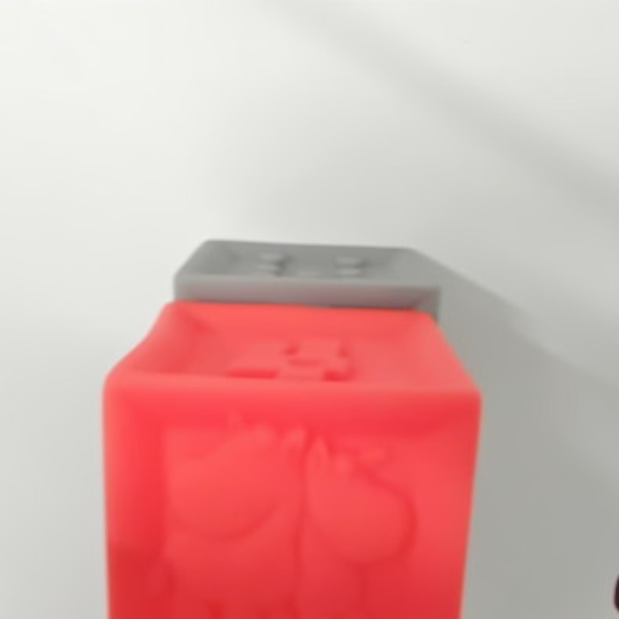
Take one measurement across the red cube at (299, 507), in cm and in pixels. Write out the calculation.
Physical size: about 5.2 cm
Opposite edges: (107, 502), (468, 513)
Size in the image = sqrt((468 - 107)^2 + (513 - 502)^2) = 361 px
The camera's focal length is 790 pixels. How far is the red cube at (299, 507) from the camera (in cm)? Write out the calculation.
Distance = focal length * physical size / size in the image = 790 * 5.2 / 361 = 11.4 cm
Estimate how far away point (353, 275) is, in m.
0.182
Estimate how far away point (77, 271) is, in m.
0.205
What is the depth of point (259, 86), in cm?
19.3
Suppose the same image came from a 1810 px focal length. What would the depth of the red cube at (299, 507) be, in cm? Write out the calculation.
Distance = focal length * physical size / size in the image = 1810 * 5.2 / 361 = 26.1 cm
